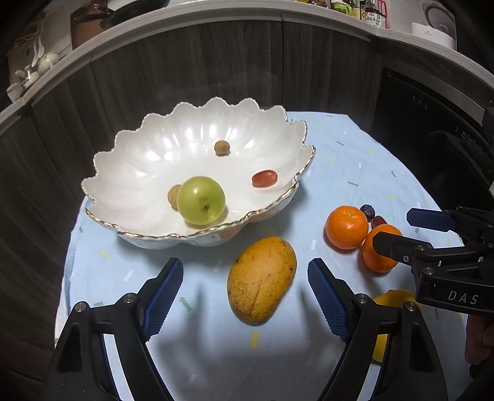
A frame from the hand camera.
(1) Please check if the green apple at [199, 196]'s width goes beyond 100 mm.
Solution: no
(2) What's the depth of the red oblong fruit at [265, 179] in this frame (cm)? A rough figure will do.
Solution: about 22 cm
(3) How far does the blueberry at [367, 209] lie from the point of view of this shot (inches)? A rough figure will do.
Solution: about 7 in
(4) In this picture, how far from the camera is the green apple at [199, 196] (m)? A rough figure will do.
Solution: about 0.17 m
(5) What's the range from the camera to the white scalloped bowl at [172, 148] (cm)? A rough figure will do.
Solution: about 29 cm
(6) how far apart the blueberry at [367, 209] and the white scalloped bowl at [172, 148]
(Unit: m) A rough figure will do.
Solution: about 0.30 m
